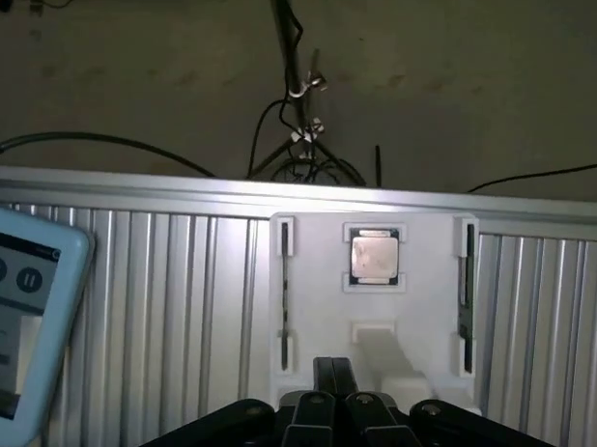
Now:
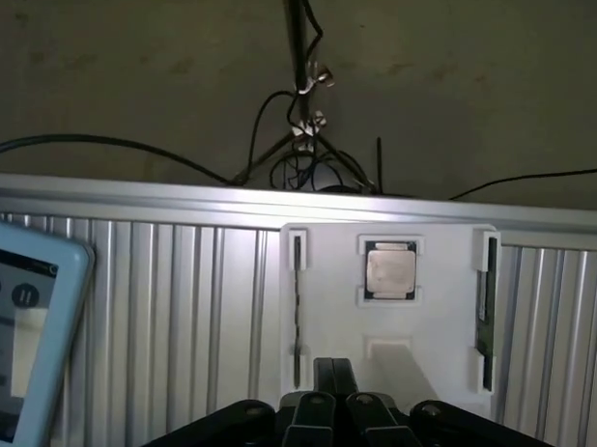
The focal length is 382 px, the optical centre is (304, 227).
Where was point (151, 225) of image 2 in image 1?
[148, 215]
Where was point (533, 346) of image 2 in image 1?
[515, 332]
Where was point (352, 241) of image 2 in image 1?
[337, 229]
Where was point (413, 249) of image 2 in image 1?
[396, 236]
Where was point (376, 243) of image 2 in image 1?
[360, 230]
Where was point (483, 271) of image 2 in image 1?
[463, 257]
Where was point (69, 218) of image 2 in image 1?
[72, 208]
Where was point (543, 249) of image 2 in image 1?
[522, 238]
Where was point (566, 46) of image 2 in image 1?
[561, 57]
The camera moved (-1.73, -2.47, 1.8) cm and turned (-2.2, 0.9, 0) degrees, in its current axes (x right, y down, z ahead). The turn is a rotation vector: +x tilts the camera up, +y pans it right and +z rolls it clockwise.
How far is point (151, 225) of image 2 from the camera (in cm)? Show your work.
In image 1: (148, 215)
Lens distortion: small
Corrected for the turn = (148, 215) rotated by (2.2, -0.9, 0) degrees = (141, 200)
Shift in y = 200 − 225 = -25 px
Pixels from centre = 200 − 227 = -27 px
Depth = (focal length × move down − pixels from centre × move ahead) / shift = (382 × (-2.47) − (-27) × 1.8) / (-25) = (-943.54 − (-48.6)) / (-25) = -894.94 / (-25) = 35.8 cm
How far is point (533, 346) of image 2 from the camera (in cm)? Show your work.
In image 1: (515, 332)
Lens distortion: small
Corrected for the turn = (515, 332) rotated by (2.2, -0.9, 0) degrees = (505, 316)
Shift in y = 316 − 346 = -30 px
Pixels from centre = 316 − 227 = 89 px
Depth = (focal length × move down − pixels from centre × move ahead) / shift = (382 × (-2.47) − 89 × 1.8) / (-30) = (-943.54 − 160.2) / (-30) = -1103.74 / (-30) = 36.8 cm
